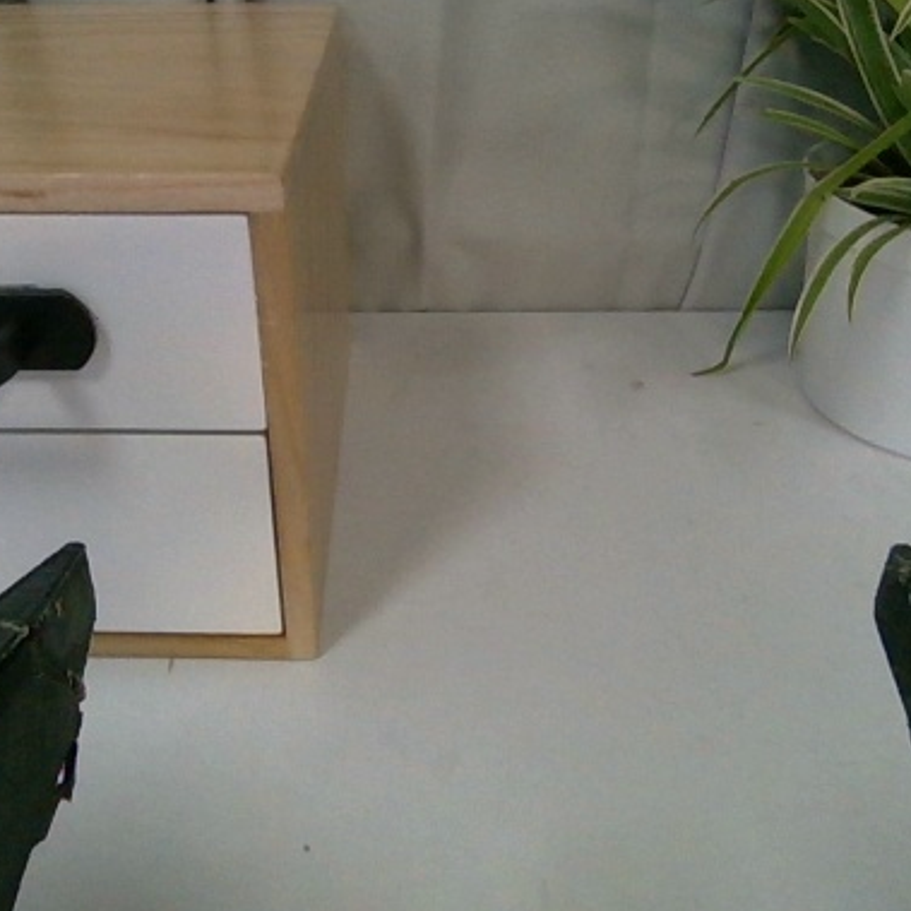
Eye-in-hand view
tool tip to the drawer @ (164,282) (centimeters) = 21.5
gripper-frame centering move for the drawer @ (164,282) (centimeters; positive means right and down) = [-7.8, 6.0]
